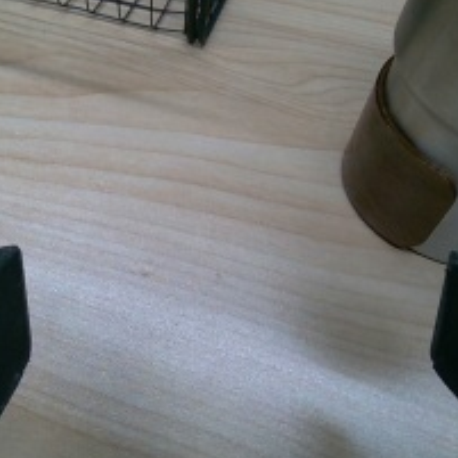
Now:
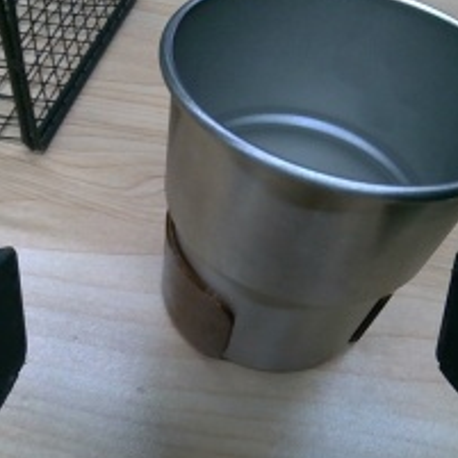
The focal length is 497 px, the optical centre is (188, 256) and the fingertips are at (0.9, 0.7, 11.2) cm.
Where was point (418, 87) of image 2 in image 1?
out of view
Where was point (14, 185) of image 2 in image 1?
[178, 76]
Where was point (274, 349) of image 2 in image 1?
out of view
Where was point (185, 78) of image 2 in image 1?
out of view
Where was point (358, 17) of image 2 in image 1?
out of view
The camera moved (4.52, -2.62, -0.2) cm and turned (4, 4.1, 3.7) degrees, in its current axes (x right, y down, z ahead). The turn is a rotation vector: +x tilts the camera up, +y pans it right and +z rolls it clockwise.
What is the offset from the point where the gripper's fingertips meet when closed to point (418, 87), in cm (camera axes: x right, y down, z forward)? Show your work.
Same point in image 1: out of view, so can't triangulate
Estimated depth ≈ 13.0 cm
Right of the camera = (x - centre x) * depth / focal length = (418 - 188) * 13.0 / 497 = 6.0 cm
Down from the camera = (y - centre y) * depth / focal length = (87 - 256) * 13.0 / 497 = -4.4 cm
From the fingertips = (right, down, depth) - fingertips = (6.0, -4.4, 13.0) - (0.9, 0.7, 11.2) = (5.1, -5.1, 1.8) cm
Between the fingers? no
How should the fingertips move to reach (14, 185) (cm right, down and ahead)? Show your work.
Same point in image 1: (178, 76)
Lens distortion: small
Without the rotation = (178, 76) rotated by (-4, -4.1, -3.7) degrees = (133, 116)
Disparity in x = 133 - 14 = 119 px
Pixels from centre = 133 - 188 = -55 px
Depth = (focal length * move right - pixels from centre * move ahead) / disparity = (497 * 4.52 - (-55) * (-0.2)) / 119 = (2246.44 - 11) / 119 = 2235.44 / 119 = 18.8 cm
Right of the camera = (x - centre x) * depth / focal length = (14 - 188) * 18.8 / 497 = -6.6 cm
Down from the camera = (y - centre y) * depth / focal length = (185 - 256) * 18.8 / 497 = -2.7 cm
From the fingertips = (right, down, depth) - fingertips = (-6.6, -2.7, 18.8) - (0.9, 0.7, 11.2) = (-7.5, -3.4, 7.6) cm
Between the fingers? no
